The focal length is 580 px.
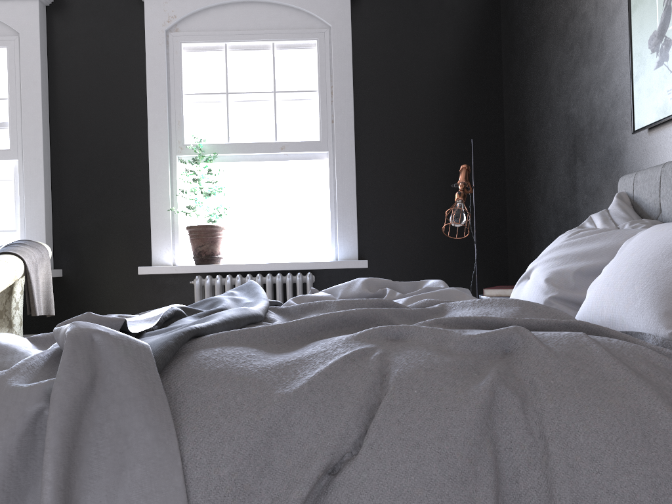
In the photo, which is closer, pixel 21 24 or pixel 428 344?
pixel 428 344

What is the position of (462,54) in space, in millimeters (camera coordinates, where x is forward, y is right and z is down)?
(5371, 1166, -1928)

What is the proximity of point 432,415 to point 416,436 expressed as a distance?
2.4 inches

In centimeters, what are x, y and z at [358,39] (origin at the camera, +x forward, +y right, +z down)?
(536, 21, -206)

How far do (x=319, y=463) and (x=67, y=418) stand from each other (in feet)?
1.60

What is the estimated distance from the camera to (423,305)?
2.14 m

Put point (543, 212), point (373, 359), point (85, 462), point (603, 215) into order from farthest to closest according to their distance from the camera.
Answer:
point (543, 212) > point (603, 215) > point (373, 359) > point (85, 462)

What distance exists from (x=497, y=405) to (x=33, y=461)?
94 centimetres

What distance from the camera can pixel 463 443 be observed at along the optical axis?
117cm

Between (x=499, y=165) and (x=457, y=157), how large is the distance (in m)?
0.40

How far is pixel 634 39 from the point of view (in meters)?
3.01

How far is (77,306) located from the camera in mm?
5313

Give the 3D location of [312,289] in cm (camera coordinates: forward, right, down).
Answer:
(269, -11, 12)

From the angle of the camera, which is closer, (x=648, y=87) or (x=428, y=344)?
(x=428, y=344)

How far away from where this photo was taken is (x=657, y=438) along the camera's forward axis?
3.75 feet

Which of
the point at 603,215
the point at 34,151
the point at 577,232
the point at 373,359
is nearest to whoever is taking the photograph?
the point at 373,359

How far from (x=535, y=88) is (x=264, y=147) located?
233 centimetres

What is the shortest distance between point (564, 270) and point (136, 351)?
1759mm

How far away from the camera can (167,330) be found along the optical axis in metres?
1.71

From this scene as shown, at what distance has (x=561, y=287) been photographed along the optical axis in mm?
2344

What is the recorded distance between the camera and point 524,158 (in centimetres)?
487

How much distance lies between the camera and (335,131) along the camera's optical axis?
5211 mm

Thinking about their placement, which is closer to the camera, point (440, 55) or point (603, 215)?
point (603, 215)
